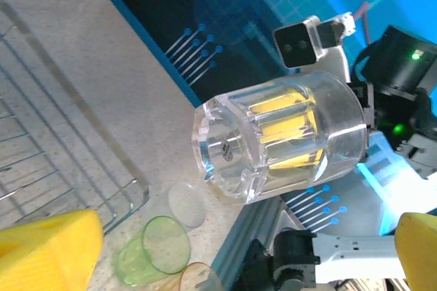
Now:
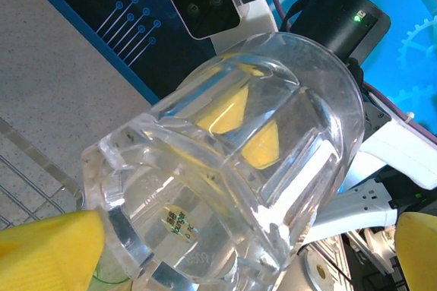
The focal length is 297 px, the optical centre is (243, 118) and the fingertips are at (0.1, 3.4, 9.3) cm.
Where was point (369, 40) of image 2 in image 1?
[434, 72]
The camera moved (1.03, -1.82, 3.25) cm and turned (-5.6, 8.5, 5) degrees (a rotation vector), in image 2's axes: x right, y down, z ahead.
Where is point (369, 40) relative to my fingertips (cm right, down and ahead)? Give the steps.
In image 1: (434, 72)
Lens distortion: small
Without the rotation = (434, 72) rotated by (5.6, -8.5, -5) degrees = (375, 33)
Shift in y = 33 - 40 = -7 px, too small to triangulate
Estimated depth: about 25.3 cm
Right of the camera: about 10.9 cm
Down from the camera: about -6.7 cm
Offset = (right, down, depth) - fingertips = (10.9, -6.7, 25.3) - (0.1, 3.4, 9.3) = (10.8, -10.1, 16.0) cm
If I closed now, would that point be between the fingertips? no
